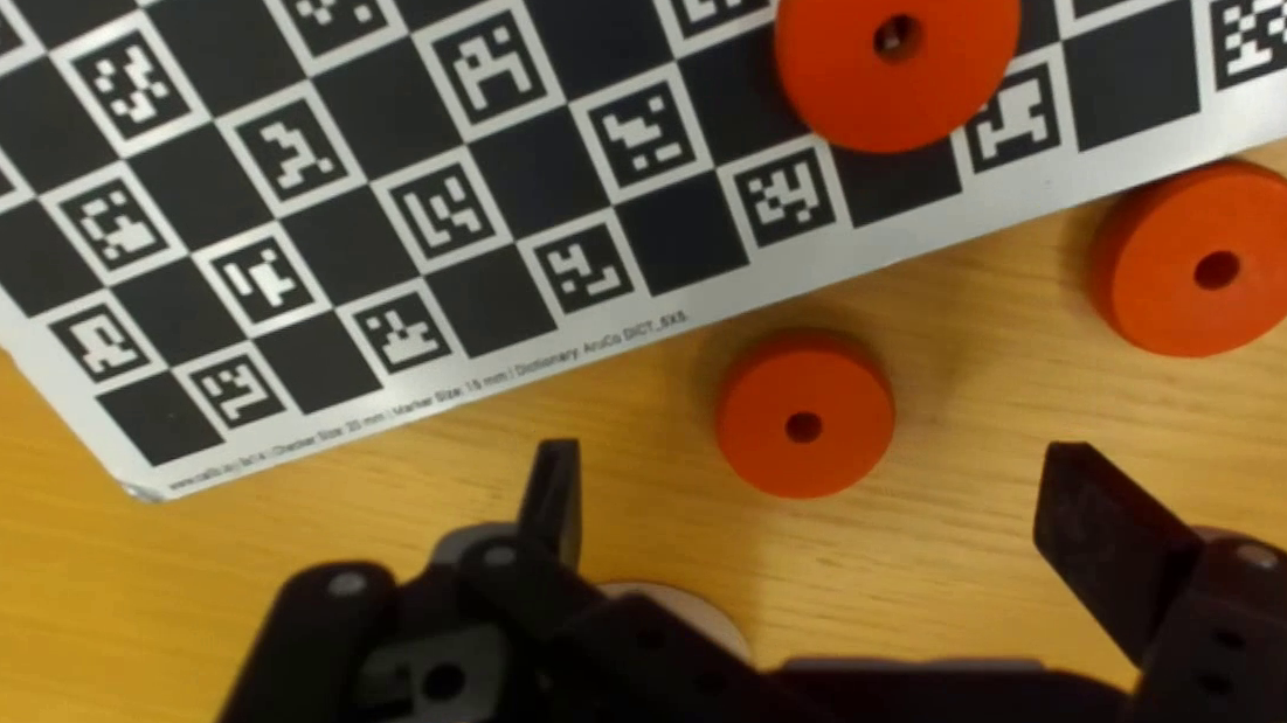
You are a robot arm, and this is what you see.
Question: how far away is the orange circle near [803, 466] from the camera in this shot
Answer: roughly 17.8 cm

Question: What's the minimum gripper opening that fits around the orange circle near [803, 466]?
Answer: roughly 3.6 cm

